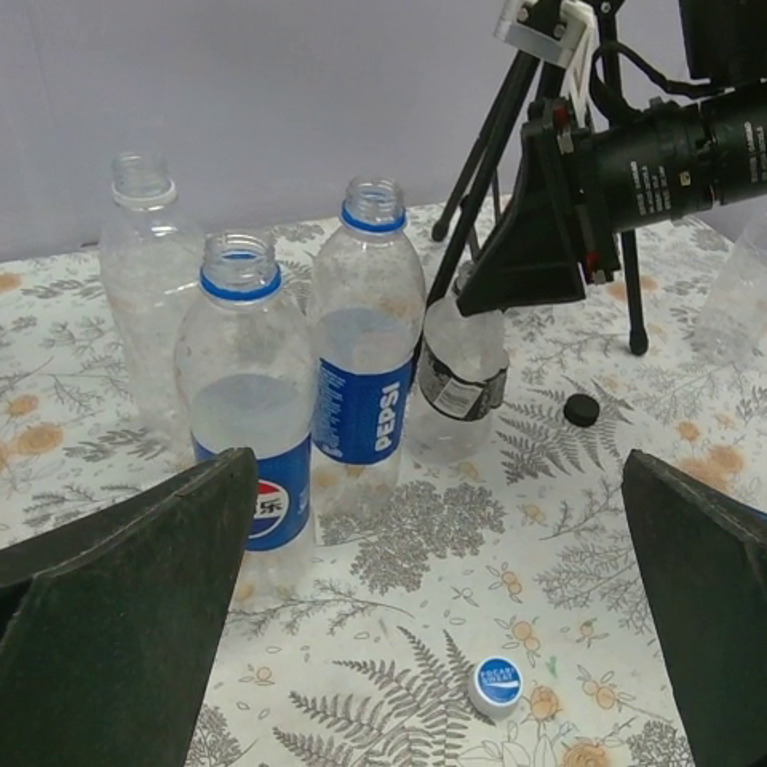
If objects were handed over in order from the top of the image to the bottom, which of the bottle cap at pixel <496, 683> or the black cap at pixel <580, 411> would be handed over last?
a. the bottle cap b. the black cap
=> a. the bottle cap
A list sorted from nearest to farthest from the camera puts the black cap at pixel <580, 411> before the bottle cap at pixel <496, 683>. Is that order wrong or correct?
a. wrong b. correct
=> a. wrong
